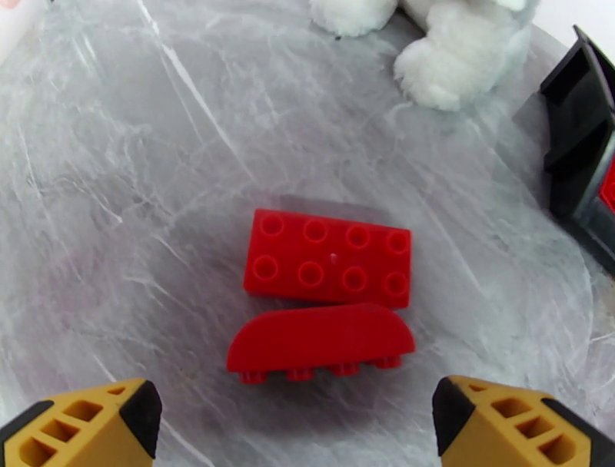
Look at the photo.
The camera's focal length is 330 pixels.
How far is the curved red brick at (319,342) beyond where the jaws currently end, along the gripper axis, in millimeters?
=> 15 millimeters
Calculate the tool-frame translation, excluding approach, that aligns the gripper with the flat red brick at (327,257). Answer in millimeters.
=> right: 8 millimeters, up: 24 millimeters
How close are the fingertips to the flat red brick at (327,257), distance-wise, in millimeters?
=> 51 millimeters
